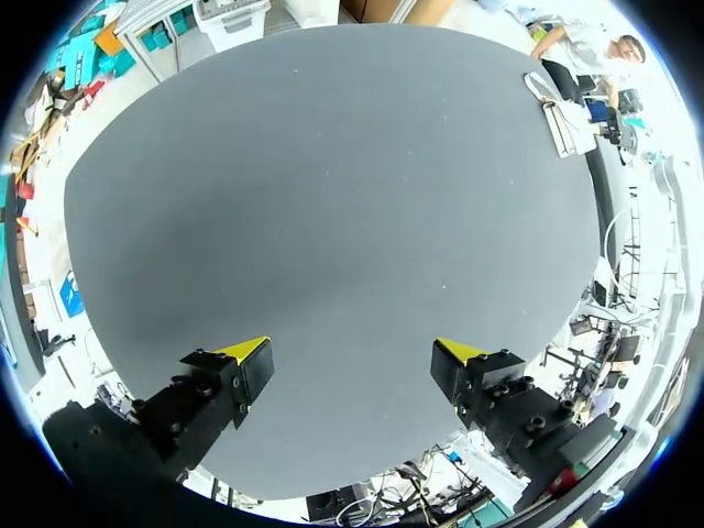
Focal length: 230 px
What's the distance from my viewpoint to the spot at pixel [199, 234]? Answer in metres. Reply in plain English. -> Measured from the camera, the spot at pixel [199, 234] is 0.201 m away.
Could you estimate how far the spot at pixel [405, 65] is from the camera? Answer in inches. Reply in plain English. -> Relative to the camera, the spot at pixel [405, 65] sits at a depth of 9.1 in.
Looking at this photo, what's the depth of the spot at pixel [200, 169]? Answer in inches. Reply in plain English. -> Looking through the camera, the spot at pixel [200, 169] is about 7.6 in away.
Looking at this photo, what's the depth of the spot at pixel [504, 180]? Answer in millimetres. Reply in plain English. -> The range from the camera to the spot at pixel [504, 180] is 283 mm.
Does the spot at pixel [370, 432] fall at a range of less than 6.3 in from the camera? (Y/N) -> N
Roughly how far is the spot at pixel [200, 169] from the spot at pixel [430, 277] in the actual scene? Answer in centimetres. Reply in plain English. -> The spot at pixel [200, 169] and the spot at pixel [430, 277] sit about 28.5 cm from each other.
